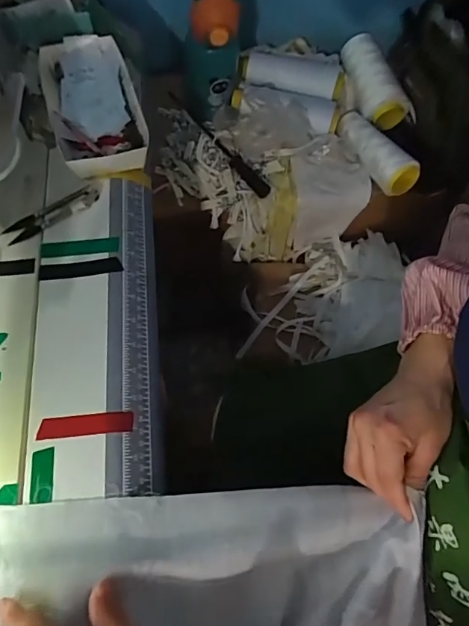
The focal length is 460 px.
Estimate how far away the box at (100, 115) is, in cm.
53.1
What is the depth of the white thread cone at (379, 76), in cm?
80.2
